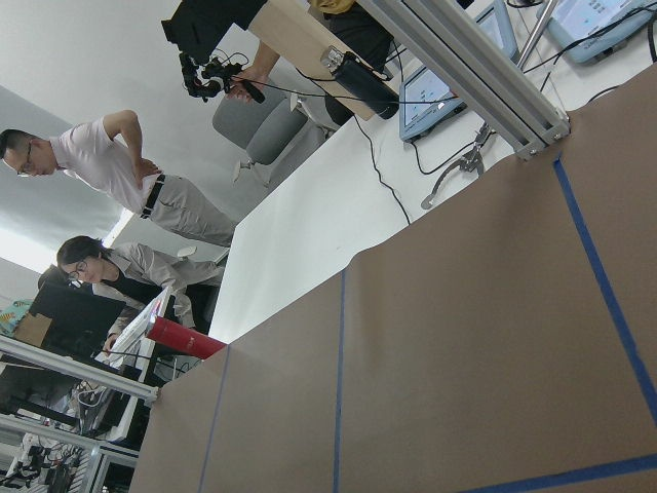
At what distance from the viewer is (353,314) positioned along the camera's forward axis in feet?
2.510

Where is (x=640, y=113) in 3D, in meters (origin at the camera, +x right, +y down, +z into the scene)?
(0.339, -0.144, 0.517)

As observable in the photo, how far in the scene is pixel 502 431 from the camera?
0.475m

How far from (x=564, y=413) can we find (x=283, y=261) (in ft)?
3.150

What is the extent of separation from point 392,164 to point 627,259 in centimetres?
68.7

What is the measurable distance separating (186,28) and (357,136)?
0.510 metres

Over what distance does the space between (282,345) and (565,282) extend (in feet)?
1.795

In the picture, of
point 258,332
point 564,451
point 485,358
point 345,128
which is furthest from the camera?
point 345,128

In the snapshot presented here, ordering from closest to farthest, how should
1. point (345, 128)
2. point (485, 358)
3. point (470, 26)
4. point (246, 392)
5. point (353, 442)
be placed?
point (470, 26), point (485, 358), point (353, 442), point (246, 392), point (345, 128)

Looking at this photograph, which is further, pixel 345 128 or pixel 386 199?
pixel 345 128

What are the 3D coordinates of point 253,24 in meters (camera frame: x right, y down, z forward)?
(-0.184, -0.529, 1.136)

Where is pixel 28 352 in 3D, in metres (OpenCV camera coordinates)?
(-0.723, 0.259, 1.135)

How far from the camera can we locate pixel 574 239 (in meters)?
0.510

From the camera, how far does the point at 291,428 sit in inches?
29.89

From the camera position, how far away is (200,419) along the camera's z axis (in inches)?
40.83

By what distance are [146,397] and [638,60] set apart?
4.329ft

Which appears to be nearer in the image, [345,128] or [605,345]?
[605,345]

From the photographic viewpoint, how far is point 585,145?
55.4 cm

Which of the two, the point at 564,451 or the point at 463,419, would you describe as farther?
the point at 463,419

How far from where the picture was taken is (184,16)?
1.135m

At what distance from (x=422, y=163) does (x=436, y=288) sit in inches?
16.87

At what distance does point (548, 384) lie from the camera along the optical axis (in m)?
0.460

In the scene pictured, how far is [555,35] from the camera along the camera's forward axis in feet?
2.643
